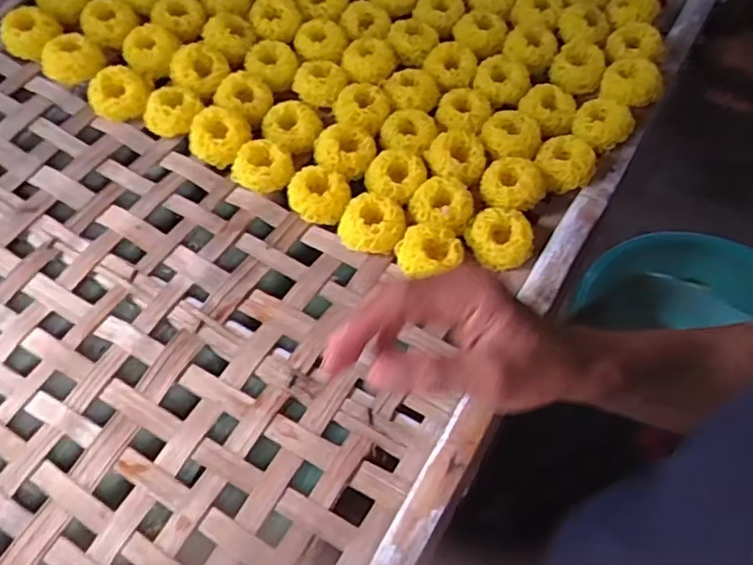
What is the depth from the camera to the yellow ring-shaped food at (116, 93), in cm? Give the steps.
Opposite edges: (87, 89), (152, 89)
Physical size across the view ≈ 5.9 cm
Apparent size = 152 - 87 = 65 px
Focal length ≈ 640 px
Depth = focal length · physical size / apparent size = 640 · 5.9 / 65 = 58.1 cm
